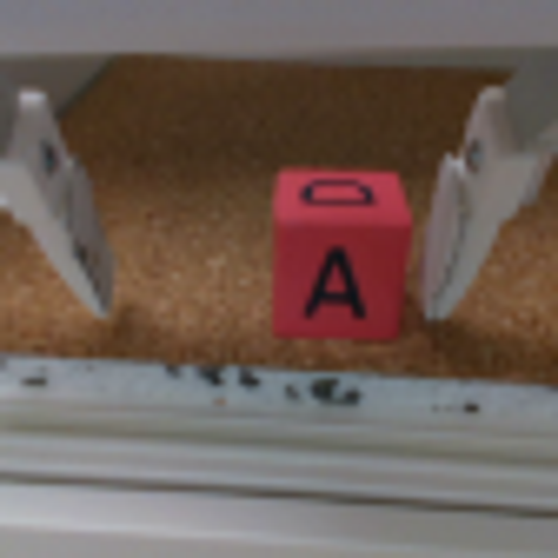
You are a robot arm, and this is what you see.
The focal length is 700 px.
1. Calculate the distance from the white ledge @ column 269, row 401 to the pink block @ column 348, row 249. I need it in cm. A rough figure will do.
That's roughly 5 centimetres.
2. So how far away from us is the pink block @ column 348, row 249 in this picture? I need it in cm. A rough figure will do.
Its depth is about 18 centimetres.
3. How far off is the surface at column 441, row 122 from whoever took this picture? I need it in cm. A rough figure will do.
Looks like 35 centimetres.
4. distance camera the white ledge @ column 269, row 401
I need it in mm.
About 189 millimetres.
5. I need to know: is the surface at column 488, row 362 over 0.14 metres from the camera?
Yes
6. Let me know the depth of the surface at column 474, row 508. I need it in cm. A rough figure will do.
Close to 16 centimetres.
